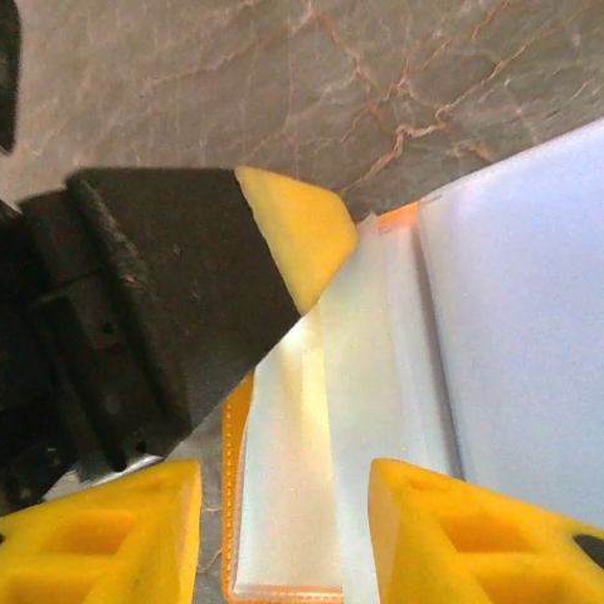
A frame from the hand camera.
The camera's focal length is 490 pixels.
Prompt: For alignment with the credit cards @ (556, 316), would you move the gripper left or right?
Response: right

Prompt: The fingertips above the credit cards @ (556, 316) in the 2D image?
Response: no

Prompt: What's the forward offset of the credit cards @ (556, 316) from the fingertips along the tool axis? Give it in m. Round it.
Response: 0.02

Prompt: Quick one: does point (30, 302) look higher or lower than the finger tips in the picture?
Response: higher

